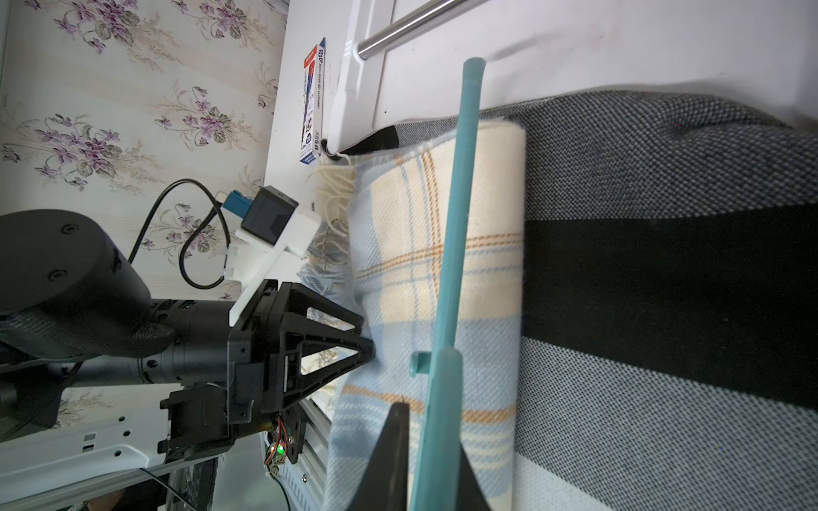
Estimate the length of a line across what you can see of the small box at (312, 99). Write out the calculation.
Actual span ≈ 18.5 cm
Opposite edges: (310, 163), (315, 46)
Span in pixels = √((315 − 310)² + (163 − 46)²) = 117 px
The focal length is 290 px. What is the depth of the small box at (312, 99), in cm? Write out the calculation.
Depth = focal length × actual span ÷ span in pixels = 290 × 18.5 ÷ 117 = 45.9 cm
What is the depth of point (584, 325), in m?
0.164
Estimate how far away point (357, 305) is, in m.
0.275
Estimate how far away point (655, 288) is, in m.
0.138
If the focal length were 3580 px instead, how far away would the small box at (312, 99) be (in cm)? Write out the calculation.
Depth = focal length × actual span ÷ span in pixels = 3580 × 18.5 ÷ 117 = 566.1 cm
